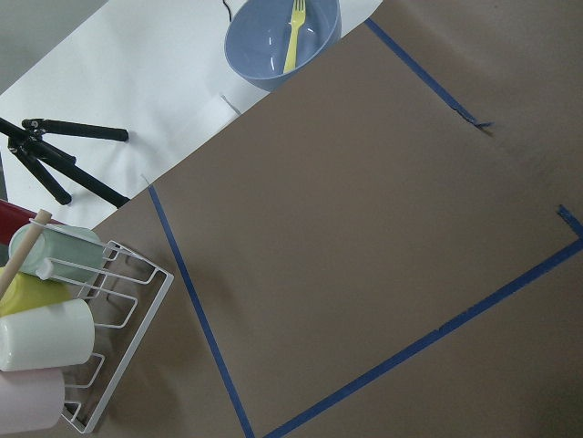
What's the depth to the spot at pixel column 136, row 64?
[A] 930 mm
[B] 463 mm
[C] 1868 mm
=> A
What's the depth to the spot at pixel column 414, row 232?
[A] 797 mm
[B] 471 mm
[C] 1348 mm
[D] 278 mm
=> B
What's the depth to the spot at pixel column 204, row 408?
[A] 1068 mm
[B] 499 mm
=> B
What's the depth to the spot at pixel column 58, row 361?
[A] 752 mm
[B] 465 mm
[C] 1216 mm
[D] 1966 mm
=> B
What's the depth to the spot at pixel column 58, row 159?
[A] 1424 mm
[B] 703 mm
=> B
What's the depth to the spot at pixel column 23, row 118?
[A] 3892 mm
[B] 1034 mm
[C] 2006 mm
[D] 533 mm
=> B
